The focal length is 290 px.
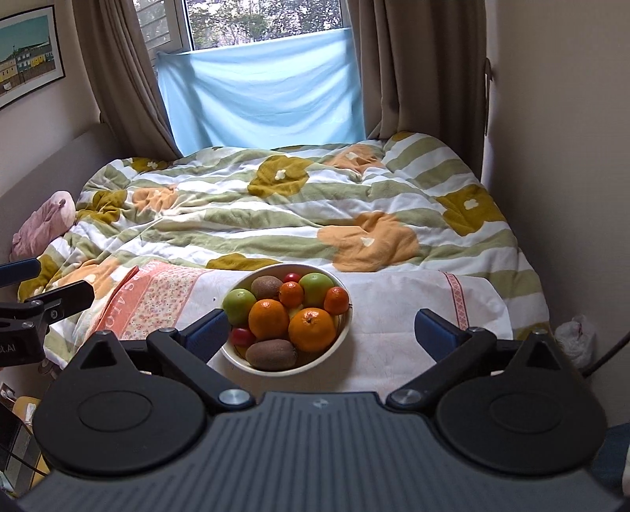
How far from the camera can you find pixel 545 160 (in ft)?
2.509

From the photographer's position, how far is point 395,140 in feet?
4.053

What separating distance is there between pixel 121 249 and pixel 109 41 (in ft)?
4.010

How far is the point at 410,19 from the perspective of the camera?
3.001 ft

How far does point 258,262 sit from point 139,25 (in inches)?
60.60

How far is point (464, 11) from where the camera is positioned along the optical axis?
89.2 centimetres

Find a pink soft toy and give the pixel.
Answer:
(43, 224)

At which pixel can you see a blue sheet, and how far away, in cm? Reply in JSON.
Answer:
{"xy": [260, 95], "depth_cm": 147.3}

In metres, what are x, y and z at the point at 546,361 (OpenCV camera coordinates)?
(0.069, 0.036, 0.063)

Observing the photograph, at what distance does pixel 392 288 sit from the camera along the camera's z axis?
1.525 ft

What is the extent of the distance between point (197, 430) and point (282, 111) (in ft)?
5.501

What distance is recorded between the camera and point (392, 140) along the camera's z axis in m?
1.249

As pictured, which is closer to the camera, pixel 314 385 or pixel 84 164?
pixel 314 385

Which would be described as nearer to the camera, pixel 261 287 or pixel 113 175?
pixel 261 287

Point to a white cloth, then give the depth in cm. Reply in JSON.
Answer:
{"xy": [393, 315], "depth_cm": 42.4}

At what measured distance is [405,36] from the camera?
0.961 m

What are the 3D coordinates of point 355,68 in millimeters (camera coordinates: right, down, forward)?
(193, -910, 1337)

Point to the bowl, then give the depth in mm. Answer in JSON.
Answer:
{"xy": [344, 323], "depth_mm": 384}

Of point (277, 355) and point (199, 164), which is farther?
point (199, 164)

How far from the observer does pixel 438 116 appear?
1197 millimetres

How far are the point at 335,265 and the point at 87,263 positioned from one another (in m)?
0.947
